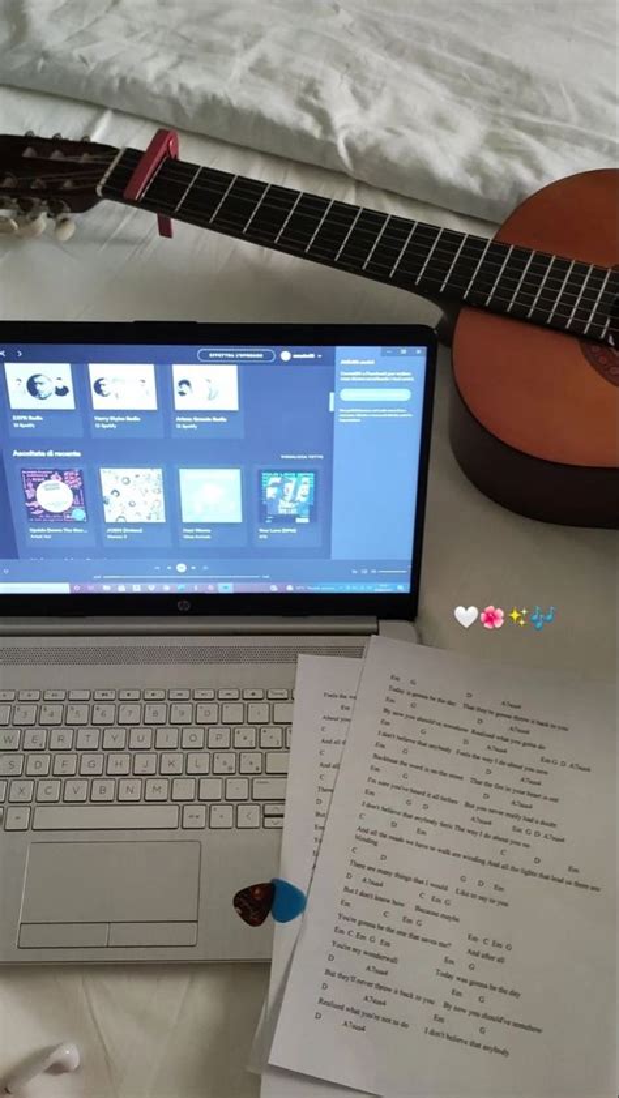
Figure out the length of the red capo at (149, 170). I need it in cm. 8.4 centimetres.
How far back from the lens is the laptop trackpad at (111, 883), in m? 0.947 metres.
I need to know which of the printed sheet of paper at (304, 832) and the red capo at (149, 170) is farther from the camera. The red capo.
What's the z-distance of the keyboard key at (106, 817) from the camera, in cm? 97.2 centimetres.
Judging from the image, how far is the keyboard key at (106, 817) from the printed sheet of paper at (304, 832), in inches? 5.1 inches.
